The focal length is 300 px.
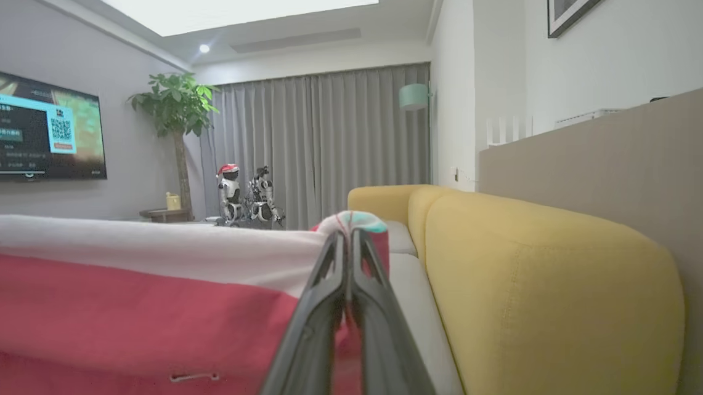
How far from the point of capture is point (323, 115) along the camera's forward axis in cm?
391.1

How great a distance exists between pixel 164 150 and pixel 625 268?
387.4 centimetres

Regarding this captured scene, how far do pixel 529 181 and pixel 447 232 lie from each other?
1.393 ft

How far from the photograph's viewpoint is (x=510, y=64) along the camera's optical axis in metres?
1.741

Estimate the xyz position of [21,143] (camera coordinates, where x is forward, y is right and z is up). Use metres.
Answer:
(1.935, -2.231, 0.370)

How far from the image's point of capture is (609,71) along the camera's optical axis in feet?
3.488

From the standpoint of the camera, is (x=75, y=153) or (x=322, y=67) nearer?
(x=75, y=153)

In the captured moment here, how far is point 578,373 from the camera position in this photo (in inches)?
18.31

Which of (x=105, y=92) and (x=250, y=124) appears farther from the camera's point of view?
(x=250, y=124)

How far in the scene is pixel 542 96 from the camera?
1.563m

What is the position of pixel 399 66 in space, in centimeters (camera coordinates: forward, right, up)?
(378.0, 57.9, 158.1)

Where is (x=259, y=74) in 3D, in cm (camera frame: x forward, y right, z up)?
(394.8, -117.6, 157.6)

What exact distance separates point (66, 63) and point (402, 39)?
330.6 centimetres

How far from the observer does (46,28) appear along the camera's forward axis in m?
2.249

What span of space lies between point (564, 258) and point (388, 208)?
244.2 centimetres

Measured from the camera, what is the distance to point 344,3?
113.64 inches

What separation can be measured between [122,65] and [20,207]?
1716 millimetres

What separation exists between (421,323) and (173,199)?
118.81 inches

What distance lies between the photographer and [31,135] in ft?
6.570

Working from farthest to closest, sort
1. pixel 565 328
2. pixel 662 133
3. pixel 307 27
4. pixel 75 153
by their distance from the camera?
pixel 307 27, pixel 75 153, pixel 662 133, pixel 565 328

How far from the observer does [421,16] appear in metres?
3.243

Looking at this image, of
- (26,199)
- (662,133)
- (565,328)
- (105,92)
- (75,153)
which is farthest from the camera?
(105,92)

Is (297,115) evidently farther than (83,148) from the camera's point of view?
Yes
